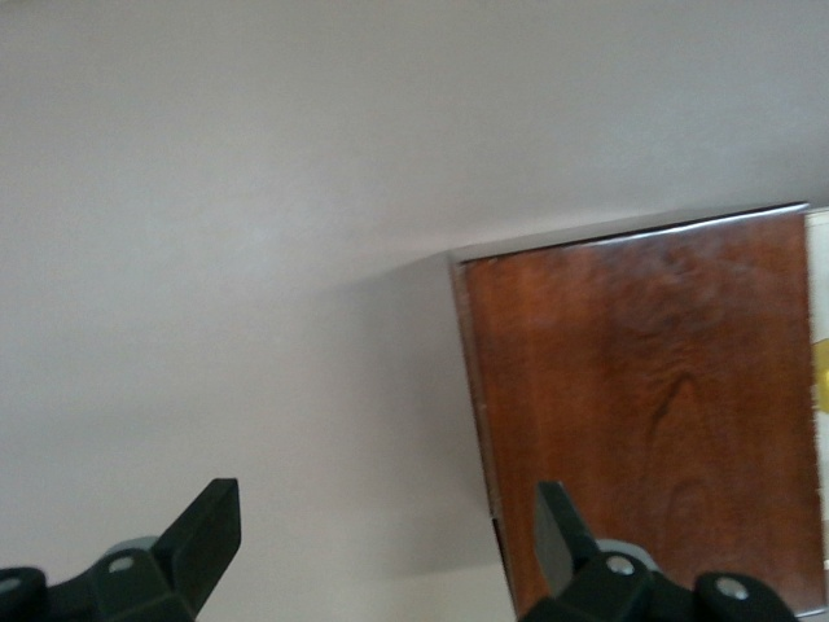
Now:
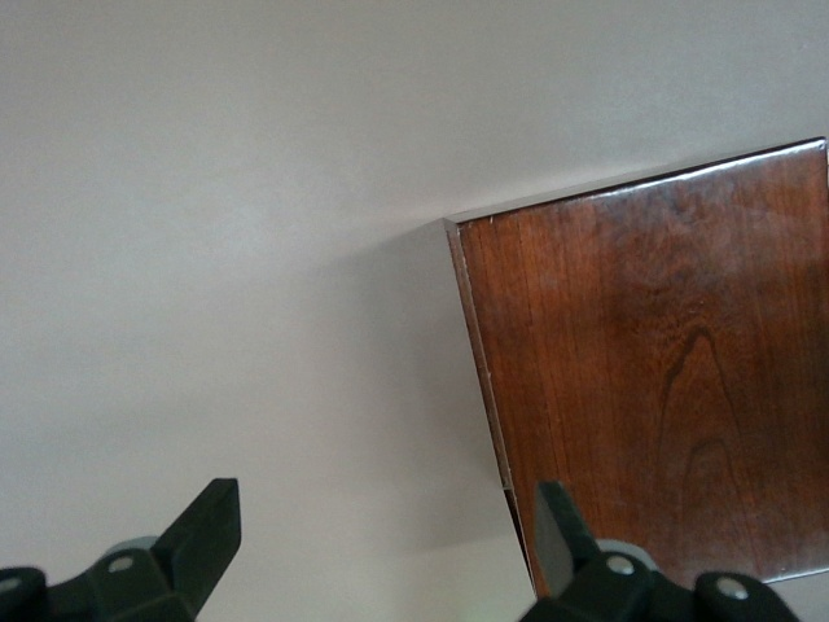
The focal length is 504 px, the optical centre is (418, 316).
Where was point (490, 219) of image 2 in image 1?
[491, 260]
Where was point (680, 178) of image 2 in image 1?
[671, 231]
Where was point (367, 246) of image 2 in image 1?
[371, 274]
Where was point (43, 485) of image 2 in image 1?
[36, 489]
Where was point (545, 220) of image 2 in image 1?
[544, 264]
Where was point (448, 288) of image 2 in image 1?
[448, 318]
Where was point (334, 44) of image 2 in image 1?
[353, 82]
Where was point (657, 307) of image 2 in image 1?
[645, 351]
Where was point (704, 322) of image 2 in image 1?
[689, 367]
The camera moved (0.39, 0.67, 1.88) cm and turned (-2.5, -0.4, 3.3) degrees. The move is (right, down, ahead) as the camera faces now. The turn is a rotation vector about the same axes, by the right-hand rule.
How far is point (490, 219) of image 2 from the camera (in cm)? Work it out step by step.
Same point in image 1: (491, 260)
Lens distortion: small
With the camera's turn undone = (491, 260) rotated by (2.5, 0.4, -3.3) degrees = (491, 233)
Parallax in y = 233 - 219 = 14 px
Pixels from centre = 233 - 316 = -83 px
Depth = (focal length × move down - pixels from centre × move ahead) / parallax = (504 × 0.67 - (-83) × 1.88) / 14 = (337.68 - (-156.04)) / 14 = 493.72 / 14 = 35.3 cm
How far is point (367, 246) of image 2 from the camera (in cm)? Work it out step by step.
Same point in image 1: (371, 274)
Lens distortion: small
With the camera's turn undone = (371, 274) rotated by (2.5, 0.4, -3.3) degrees = (371, 254)
Parallax in y = 254 - 246 = 8 px, too small to triangulate
Depth by eye ≈ 56.3 cm
